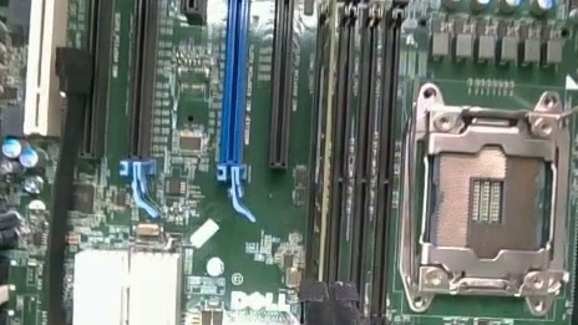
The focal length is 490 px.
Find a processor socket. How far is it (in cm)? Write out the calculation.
Pixel: (483, 169)
Edge pixels: (482, 294), (489, 110)
Span in the image = sqrt((489 - 482)**2 + (294 - 110)**2) = 184 px
Actual span ~ 8.3 cm
Depth = focal length * actual span / span in the image = 490 * 8.3 / 184 = 22.1 cm
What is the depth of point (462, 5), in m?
0.225
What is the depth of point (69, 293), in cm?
21.8
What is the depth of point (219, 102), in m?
0.221
